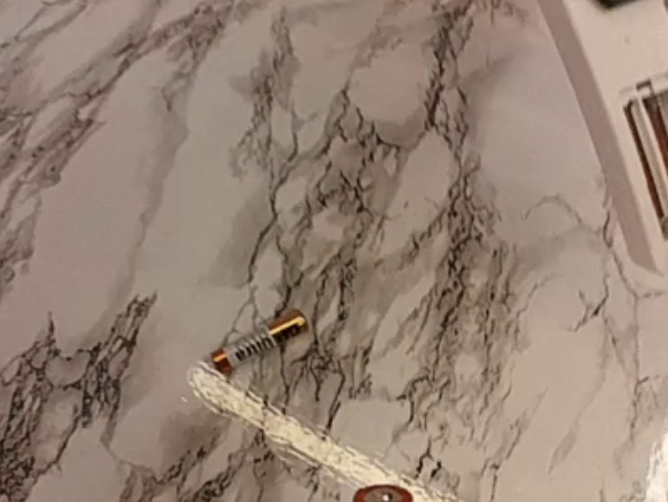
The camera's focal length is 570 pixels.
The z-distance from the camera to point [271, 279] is 25.8 centimetres.
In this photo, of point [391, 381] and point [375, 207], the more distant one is point [375, 207].
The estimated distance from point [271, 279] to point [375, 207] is 6.0 centimetres.
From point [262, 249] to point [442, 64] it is 15.0 centimetres.
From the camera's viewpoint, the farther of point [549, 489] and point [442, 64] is point [442, 64].
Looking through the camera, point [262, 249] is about 26.5 centimetres away.
